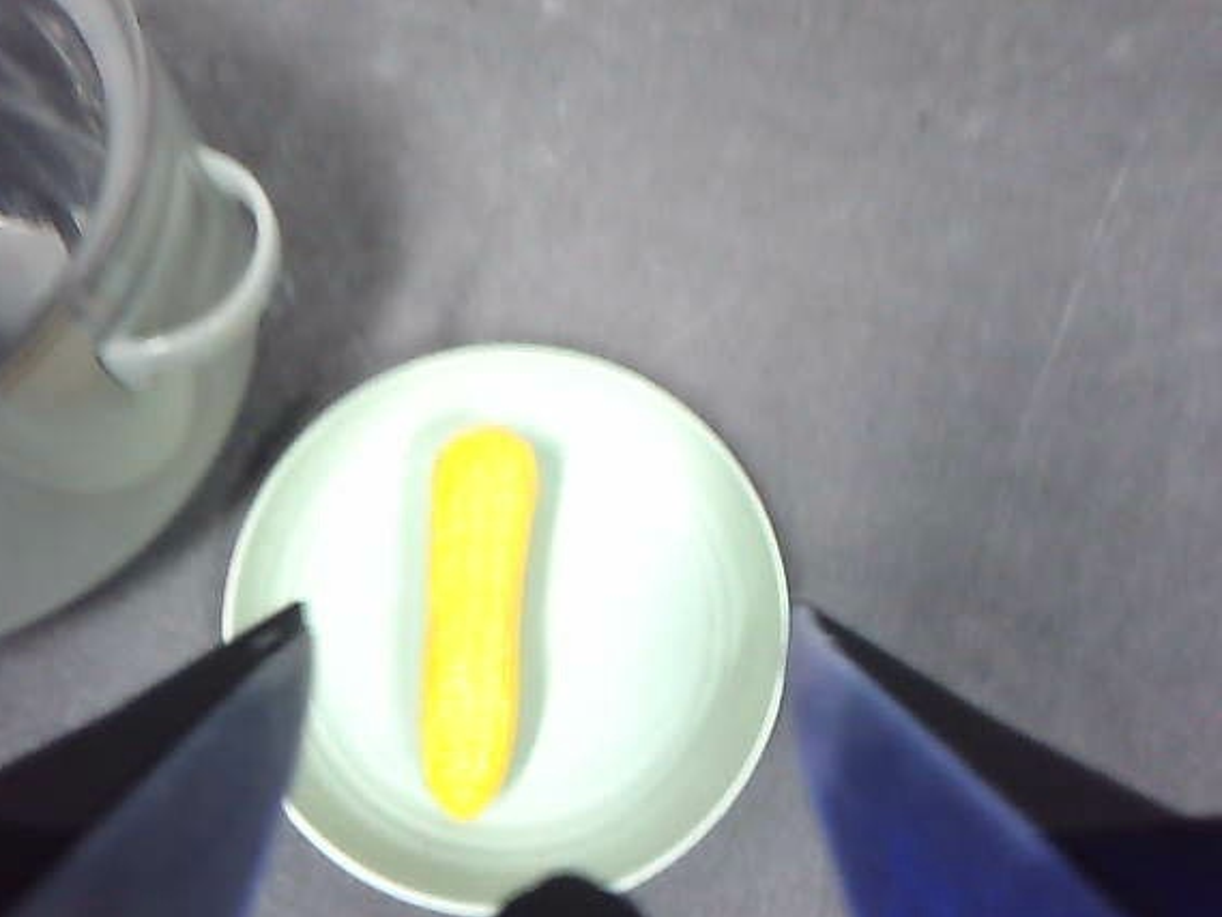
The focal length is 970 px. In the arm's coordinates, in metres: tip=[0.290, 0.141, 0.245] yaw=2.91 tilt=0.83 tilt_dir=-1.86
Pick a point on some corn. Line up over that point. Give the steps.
Corn: at (473, 615)
Going straight down, the gripper lands at: (506, 803)
Error right in the picture ≈ -0.014 m
Error up in the picture ≈ 0.055 m
Picture right, in the arm's axes = (cos(yaw), sin(yaw)) = (cos(2.91), sin(2.91)) = (-0.973, 0.230)
Picture up, in the arm's axes = (-sin(yaw), cos(yaw)) = (-0.230, -0.973)
Move = error right × picture right + error up × picture up = -0.014 × (-0.973, 0.230) + 0.055 × (-0.230, -0.973) = (0.001, -0.057) m
Goal = tip + move = (0.290, 0.141) + (0.001, -0.057) = (0.291, 0.084) m
Length of the move = √(0.001² + (-0.057)²) = 0.057 m
Lined up before moving (within 0.02 m)? 0.057 ≥ 0.02, so no
